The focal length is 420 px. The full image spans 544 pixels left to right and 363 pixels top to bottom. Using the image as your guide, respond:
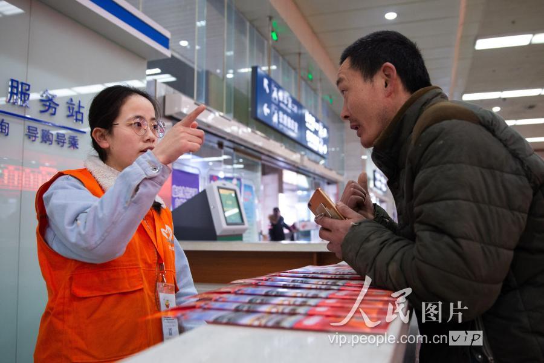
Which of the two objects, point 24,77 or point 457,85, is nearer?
point 24,77

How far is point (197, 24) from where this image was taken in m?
5.94

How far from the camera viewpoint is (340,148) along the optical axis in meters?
14.3

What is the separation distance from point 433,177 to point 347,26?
8.32 m

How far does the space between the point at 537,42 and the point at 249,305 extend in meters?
7.10

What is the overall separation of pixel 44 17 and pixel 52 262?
8.96ft

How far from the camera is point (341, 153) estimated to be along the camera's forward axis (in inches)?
564

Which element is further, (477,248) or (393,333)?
(477,248)

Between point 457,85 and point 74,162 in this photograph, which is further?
point 457,85

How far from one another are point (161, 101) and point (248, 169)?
11.4 feet

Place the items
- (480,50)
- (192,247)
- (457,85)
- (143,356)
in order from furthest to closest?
(457,85), (480,50), (192,247), (143,356)

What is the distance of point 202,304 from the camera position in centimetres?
71

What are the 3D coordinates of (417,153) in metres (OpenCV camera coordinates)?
(0.31, -0.06, 0.90)

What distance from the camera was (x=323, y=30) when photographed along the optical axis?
8688 mm

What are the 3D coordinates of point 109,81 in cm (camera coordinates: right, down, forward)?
(-150, -92, 387)

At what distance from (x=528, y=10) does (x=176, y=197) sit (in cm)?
526

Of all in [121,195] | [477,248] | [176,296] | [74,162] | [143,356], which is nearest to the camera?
[143,356]

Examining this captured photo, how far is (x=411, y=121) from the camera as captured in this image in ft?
3.46

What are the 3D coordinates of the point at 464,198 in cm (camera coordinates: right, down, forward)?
(36, 3, 77)

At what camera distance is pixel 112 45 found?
12.9 feet

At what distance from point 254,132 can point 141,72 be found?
2.98 meters

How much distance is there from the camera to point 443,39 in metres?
8.82

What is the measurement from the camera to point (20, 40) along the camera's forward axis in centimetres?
304
